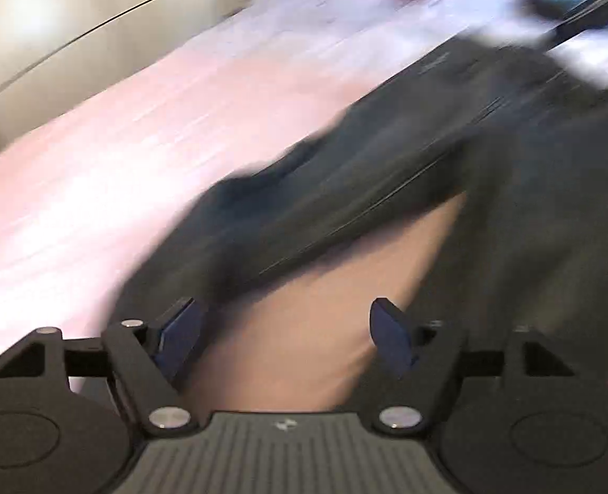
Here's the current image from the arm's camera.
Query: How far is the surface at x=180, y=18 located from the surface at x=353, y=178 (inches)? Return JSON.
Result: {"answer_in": 77.9}
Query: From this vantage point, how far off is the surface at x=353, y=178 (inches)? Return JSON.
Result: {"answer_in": 14.0}
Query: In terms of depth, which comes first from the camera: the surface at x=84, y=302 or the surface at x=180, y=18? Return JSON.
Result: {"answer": "surface at x=84, y=302"}
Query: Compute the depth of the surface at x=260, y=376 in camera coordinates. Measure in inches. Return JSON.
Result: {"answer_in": 9.6}
